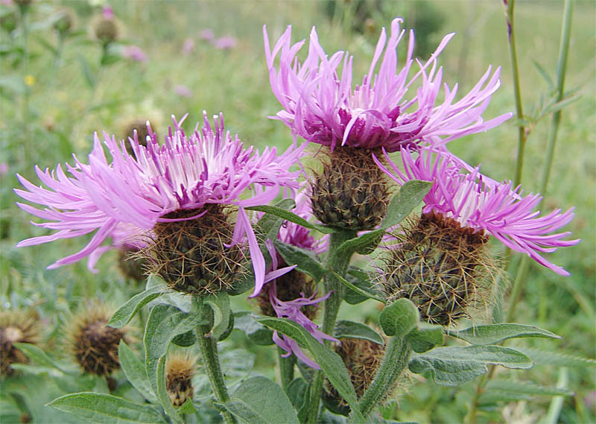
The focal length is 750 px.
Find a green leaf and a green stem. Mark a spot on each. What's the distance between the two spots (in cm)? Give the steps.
Green leaf: pixel (106, 410), depth ≈ 14.1 cm
Green stem: pixel (386, 373), depth ≈ 13.9 cm
Gap across the image ≈ 5.3 cm
Depth gap = 14.1 - 13.9 = 0.2 cm
Total distance = √(gap across the image² + depth gap²) = √(5.3² + 0.2²) = 5.3 cm
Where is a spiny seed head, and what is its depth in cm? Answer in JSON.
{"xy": [437, 267], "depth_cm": 13.6}
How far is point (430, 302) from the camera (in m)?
0.135
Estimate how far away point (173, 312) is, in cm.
13.4
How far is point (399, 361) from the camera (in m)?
0.139
